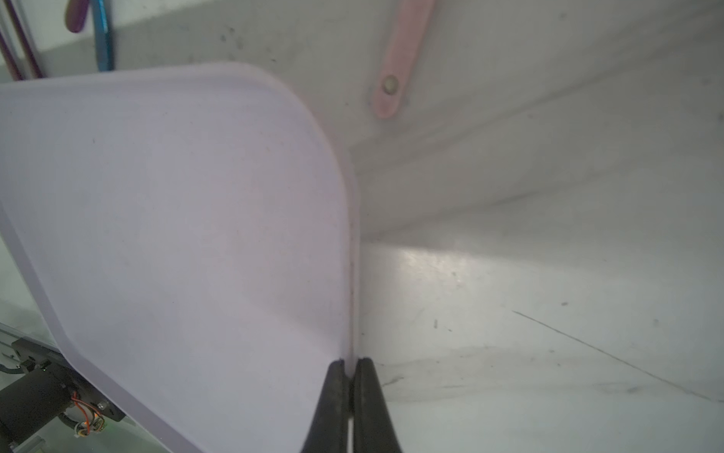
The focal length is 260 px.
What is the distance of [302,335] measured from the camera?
107 millimetres

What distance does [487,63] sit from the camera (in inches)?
3.82

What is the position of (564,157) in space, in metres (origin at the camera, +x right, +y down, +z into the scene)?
(0.077, -0.024, 0.101)

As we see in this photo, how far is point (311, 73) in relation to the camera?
0.12 meters

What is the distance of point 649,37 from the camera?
85mm

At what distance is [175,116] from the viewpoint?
93 millimetres

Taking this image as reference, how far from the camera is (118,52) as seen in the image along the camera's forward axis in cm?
14.2

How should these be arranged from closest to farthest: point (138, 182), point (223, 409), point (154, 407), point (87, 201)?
point (138, 182) < point (87, 201) < point (223, 409) < point (154, 407)

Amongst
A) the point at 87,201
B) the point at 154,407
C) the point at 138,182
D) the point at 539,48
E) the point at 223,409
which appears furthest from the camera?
the point at 154,407

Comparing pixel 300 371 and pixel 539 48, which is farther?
pixel 300 371

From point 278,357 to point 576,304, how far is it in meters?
0.14

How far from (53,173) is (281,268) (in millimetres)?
151

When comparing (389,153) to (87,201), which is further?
(87,201)

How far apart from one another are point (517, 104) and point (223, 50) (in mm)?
135

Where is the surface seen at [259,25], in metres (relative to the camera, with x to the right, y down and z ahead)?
(-0.047, -0.086, 0.117)

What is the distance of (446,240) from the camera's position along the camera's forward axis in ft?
0.40

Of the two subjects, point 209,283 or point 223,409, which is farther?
point 223,409

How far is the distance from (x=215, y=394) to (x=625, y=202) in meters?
0.23

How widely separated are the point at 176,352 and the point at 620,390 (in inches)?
9.36

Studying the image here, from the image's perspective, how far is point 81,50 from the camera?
0.486 feet

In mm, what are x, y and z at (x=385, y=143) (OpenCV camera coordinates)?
(10, -34, 114)

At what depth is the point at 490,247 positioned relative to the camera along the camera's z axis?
11.7 centimetres

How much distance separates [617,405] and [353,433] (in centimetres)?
14.5
